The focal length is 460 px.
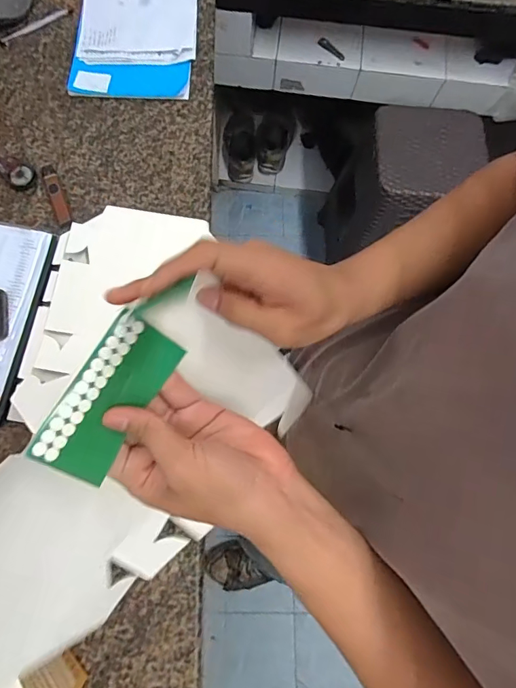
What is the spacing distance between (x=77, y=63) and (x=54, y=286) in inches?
16.28

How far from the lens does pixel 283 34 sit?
979 mm

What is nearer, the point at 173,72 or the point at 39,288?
the point at 39,288

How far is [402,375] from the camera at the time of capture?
34.4 cm

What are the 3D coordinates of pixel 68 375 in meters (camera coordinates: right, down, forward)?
(-0.267, 0.041, 0.635)

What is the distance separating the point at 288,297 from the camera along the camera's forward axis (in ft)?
0.986

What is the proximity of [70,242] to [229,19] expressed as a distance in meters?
0.621

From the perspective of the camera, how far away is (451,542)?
269mm

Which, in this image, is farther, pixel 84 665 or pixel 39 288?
pixel 39 288

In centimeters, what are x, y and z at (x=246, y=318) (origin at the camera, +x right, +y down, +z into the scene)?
(-0.9, -1.8, 30.8)

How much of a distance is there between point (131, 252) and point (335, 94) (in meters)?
0.763

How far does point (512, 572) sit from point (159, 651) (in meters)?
0.523

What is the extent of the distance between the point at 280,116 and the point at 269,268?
4.935ft

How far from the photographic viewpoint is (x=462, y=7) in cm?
84.3

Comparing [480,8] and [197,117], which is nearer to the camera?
[197,117]

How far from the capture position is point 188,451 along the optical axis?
29.5cm

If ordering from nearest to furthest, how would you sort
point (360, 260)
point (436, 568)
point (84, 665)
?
point (436, 568) < point (360, 260) < point (84, 665)

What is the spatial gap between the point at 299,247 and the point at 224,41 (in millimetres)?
782

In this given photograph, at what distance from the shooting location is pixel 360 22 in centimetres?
90.3

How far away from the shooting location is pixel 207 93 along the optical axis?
0.759 meters

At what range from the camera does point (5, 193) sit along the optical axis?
0.699 metres

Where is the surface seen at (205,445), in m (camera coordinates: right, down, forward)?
(-0.035, 0.065, 0.305)

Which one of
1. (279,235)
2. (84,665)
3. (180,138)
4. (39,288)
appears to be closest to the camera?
(84,665)
